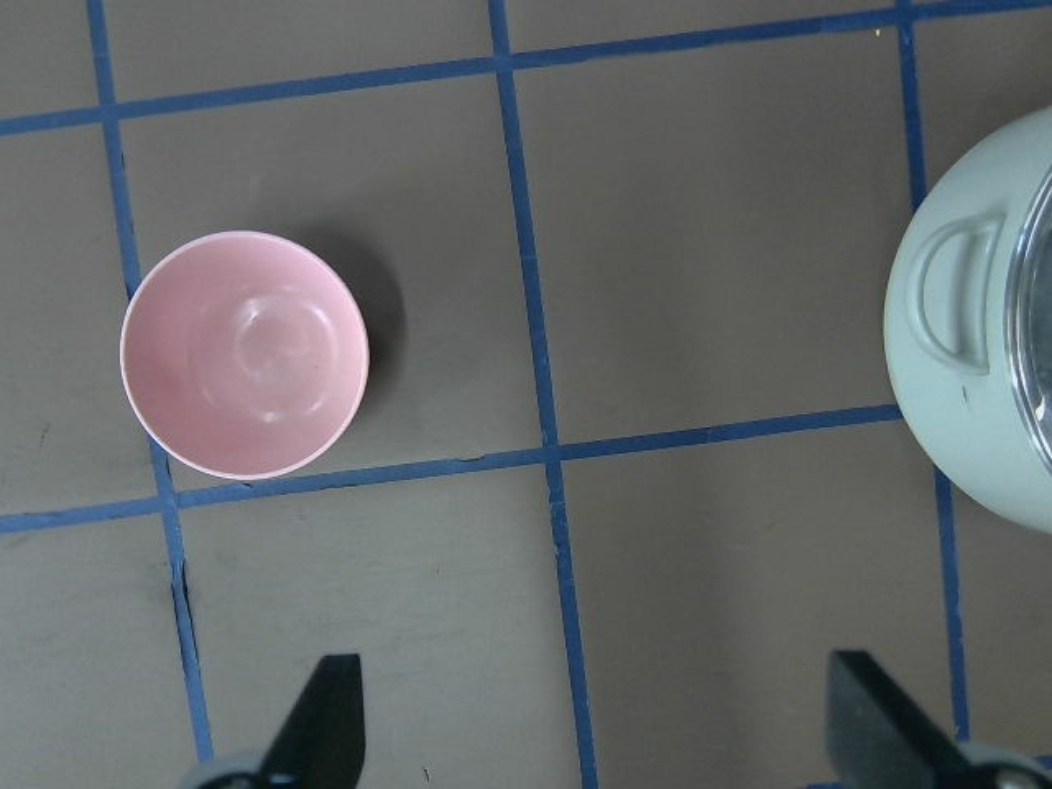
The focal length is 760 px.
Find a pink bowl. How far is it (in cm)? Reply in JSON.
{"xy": [242, 336], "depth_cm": 45.9}
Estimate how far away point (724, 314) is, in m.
0.466
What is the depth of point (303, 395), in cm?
46.1
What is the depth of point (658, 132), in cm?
45.9
